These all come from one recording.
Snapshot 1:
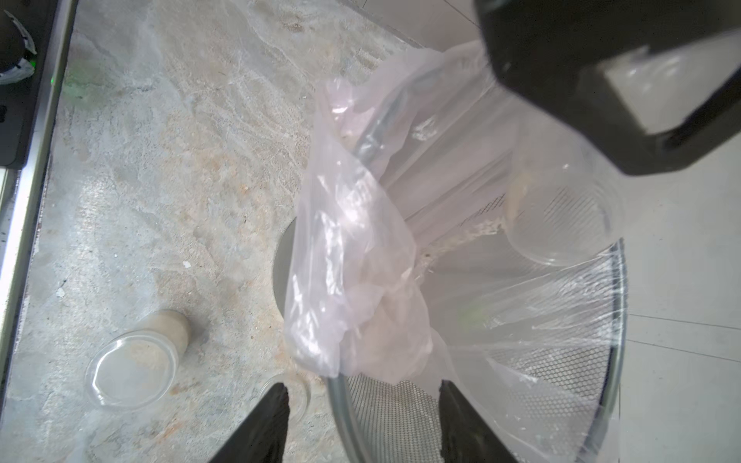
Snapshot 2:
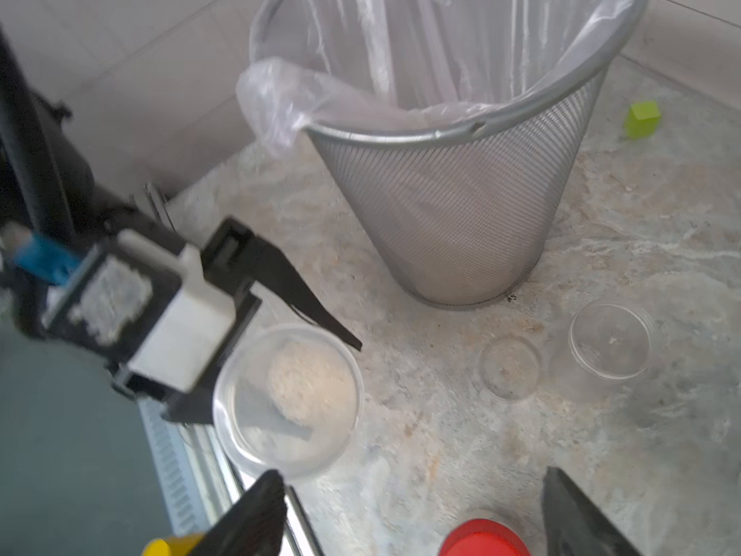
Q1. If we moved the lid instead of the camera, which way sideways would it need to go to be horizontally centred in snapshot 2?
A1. Left

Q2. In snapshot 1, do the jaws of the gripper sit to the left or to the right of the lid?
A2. Right

